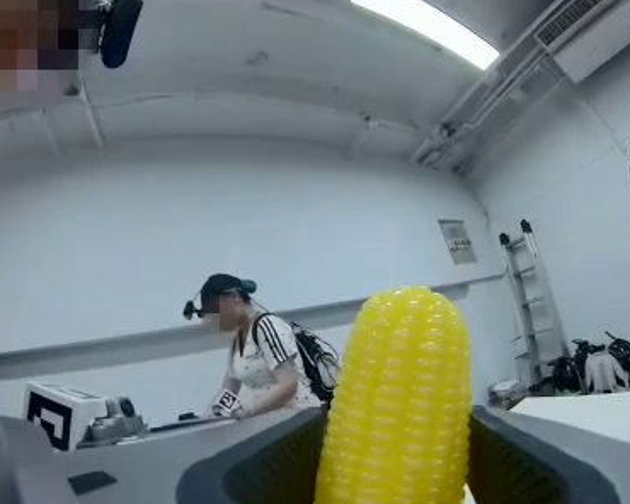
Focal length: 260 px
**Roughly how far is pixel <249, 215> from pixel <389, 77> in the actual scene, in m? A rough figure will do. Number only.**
1.79

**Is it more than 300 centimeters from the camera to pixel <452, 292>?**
no

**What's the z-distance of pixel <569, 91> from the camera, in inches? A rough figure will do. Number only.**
64

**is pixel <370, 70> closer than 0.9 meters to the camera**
no

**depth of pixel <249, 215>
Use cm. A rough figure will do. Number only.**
205

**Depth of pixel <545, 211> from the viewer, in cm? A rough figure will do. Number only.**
204

